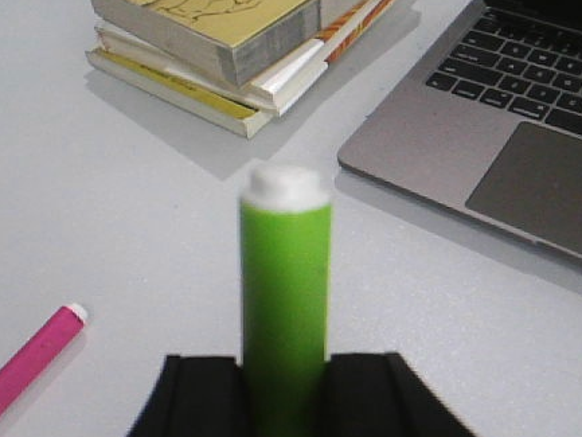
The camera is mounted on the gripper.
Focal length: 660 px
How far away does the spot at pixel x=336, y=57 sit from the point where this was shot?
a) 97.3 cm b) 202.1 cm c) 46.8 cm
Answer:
c
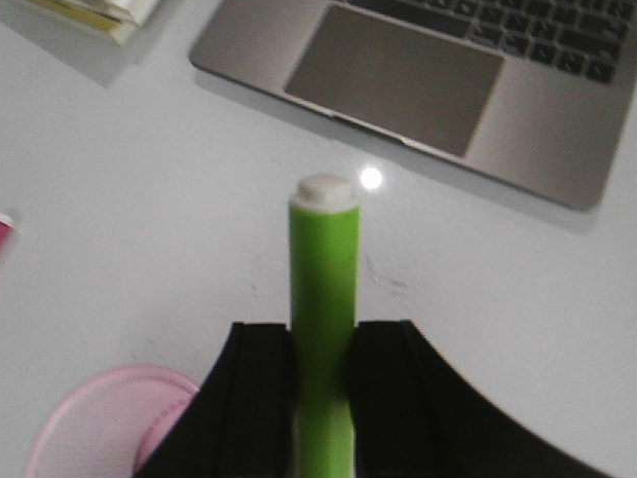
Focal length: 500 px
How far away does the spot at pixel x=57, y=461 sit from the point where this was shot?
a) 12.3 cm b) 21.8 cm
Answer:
b
